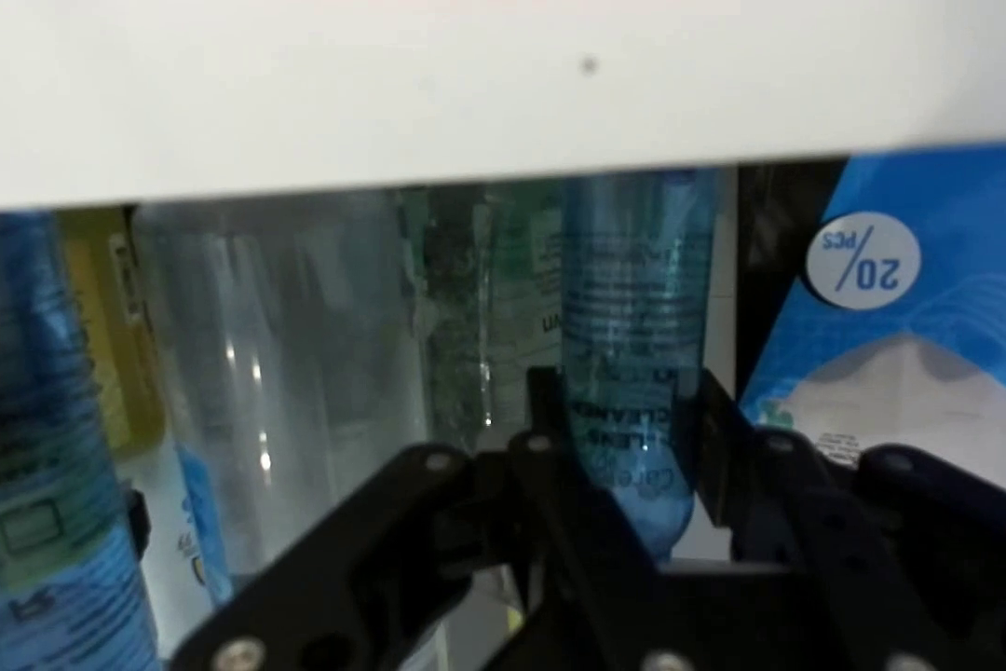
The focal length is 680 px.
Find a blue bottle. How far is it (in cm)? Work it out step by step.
Position in the image: (638, 231)
Edges: (562, 359), (701, 365)
Span in pixels = sqrt((701 - 562)^2 + (365 - 359)^2) = 139 px
True span ≈ 2.9 cm
Distance = focal length * true span / span in pixels = 680 * 2.9 / 139 = 14.2 cm
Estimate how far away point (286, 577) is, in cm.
9.1
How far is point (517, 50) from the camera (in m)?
0.059
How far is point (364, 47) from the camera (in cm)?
6.2
